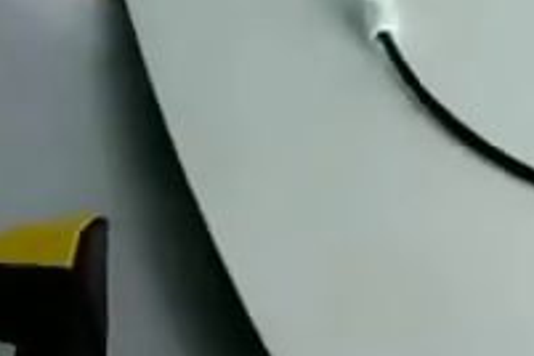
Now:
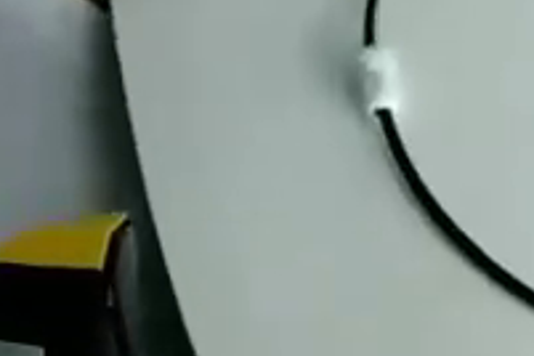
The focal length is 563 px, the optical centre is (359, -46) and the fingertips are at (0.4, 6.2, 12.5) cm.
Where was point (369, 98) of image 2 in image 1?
[370, 25]
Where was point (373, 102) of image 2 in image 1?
[374, 28]
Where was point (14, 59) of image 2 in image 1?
[37, 51]
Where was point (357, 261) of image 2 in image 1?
[373, 164]
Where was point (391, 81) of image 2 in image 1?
[389, 8]
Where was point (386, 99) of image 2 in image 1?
[385, 24]
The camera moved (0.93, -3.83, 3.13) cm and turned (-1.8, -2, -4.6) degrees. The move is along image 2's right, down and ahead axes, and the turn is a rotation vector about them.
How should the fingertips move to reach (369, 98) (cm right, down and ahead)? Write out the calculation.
Same point in image 1: (370, 25)
Lens distortion: small
Corrected for the turn = (370, 25) rotated by (1.8, 2, 4.6) degrees = (385, 9)
Parallax in y = 9 − 98 = -89 px
Pixels from centre = 9 − (-46) = 55 px
Depth = (focal length × move down − pixels from centre × move ahead) / parallax = (563 × (-3.83) − 55 × 3.13) / (-89) = (-2156.29 − 172.15) / (-89) = -2328.44 / (-89) = 26.2 cm
Right of the camera = (x − centre x) × depth / focal length = (369 − 359) × 26.2 / 563 = 0.5 cm
Down from the camera = (y − centre y) × depth / focal length = (98 − (-46)) × 26.2 / 563 = 6.7 cm
From the fingertips = (right, down, depth) − fingertips = (0.5, 6.7, 26.2) − (0.4, 6.2, 12.5) = (0.1, 0.5, 13.7) cm
Would the fingertips close on that exact spot? no
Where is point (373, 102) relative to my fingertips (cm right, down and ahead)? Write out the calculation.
Same point in image 1: (374, 28)
Lens distortion: small
Corrected for the turn = (374, 28) rotated by (1.8, 2, 4.6) degrees = (388, 12)
Parallax in y = 12 − 102 = -90 px
Pixels from centre = 12 − (-46) = 58 px
Depth = (focal length × move down − pixels from centre × move ahead) / parallax = (563 × (-3.83) − 58 × 3.13) / (-90) = (-2156.29 − 181.54) / (-90) = -2337.83 / (-90) = 26.0 cm
Right of the camera ≈ 0.6 cm
Down from the camera ≈ 7.0 cm
From the fingertips = (right, down, depth) − fingertips = (0.6, 7.0, 26.0) − (0.4, 6.2, 12.5) = (0.2, 0.8, 13.5) cm
Would the fingertips close on that exact spot? no
